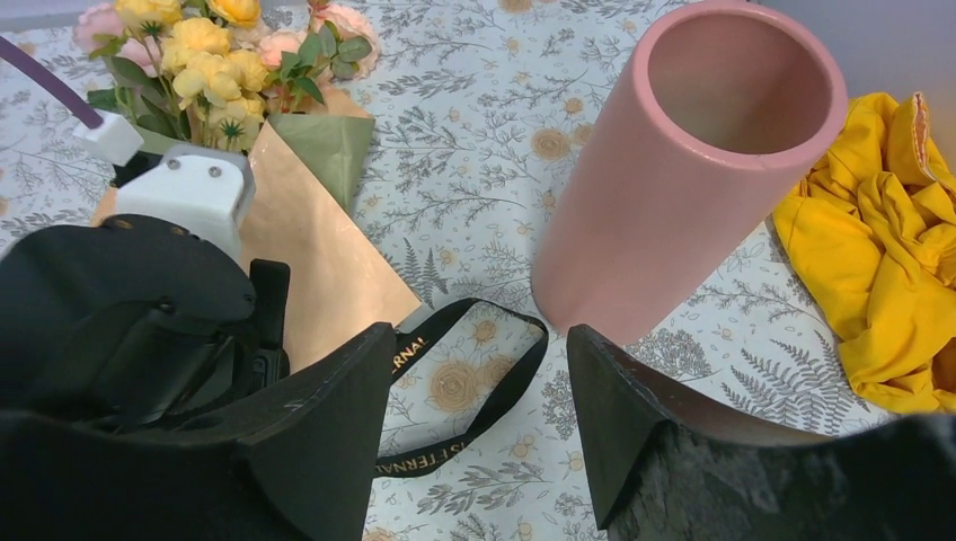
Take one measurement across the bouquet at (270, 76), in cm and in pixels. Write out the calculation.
Actual size: about 24.4 cm
Endpoints: (114, 76), (365, 76)
Size in the image = 365 - 114 = 251 px
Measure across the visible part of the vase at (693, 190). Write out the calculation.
Actual size: about 9.2 cm
Endpoints: (603, 108), (744, 236)
Size in the image = sqrt((744 - 603)^2 + (236 - 108)^2) = 190 px
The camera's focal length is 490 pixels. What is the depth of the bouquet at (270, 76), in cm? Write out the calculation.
Distance = focal length * actual size / size in the image = 490 * 24.4 / 251 = 47.6 cm
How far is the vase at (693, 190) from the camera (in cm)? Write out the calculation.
Distance = focal length * actual size / size in the image = 490 * 9.2 / 190 = 23.7 cm
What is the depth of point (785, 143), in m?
0.23
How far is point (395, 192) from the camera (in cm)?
49.1
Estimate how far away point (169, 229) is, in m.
0.19
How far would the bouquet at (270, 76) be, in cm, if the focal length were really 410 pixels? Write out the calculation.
Distance = focal length * actual size / size in the image = 410 * 24.4 / 251 = 39.9 cm
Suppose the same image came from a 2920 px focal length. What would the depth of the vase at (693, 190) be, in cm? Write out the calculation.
Distance = focal length * actual size / size in the image = 2920 * 9.2 / 190 = 141.4 cm
